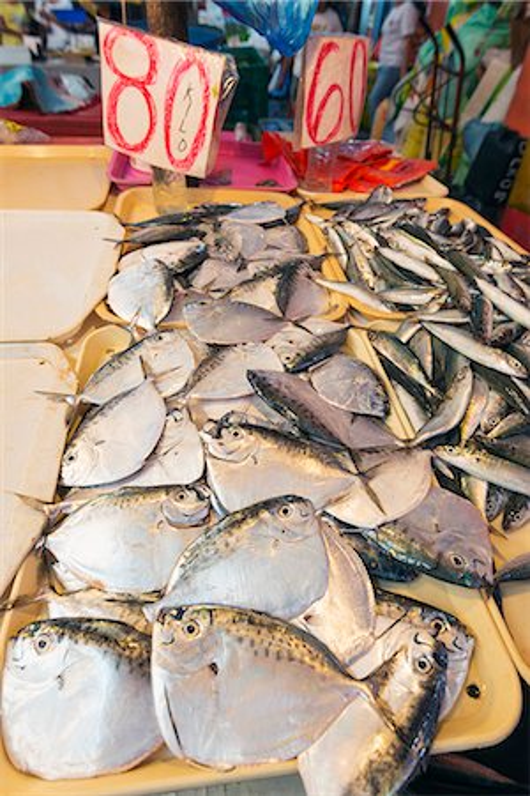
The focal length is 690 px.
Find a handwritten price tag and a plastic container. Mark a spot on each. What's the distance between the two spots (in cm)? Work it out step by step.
Handwritten price tag: at (158, 98), depth ≈ 94.6 cm
Plastic container: at (198, 195), depth ≈ 112.9 cm
Gap in the image plane ≈ 8.8 cm
Depth gap = 112.9 − 94.6 = 18.3 cm
Distance = √(gap in the image plane² + depth gap²) = √(8.8² + 18.3²) = 20.3 cm
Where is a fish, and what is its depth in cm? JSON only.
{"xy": [249, 697], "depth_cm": 50.6}
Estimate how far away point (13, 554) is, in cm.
58.5
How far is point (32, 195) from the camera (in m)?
1.114
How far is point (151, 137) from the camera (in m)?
0.973
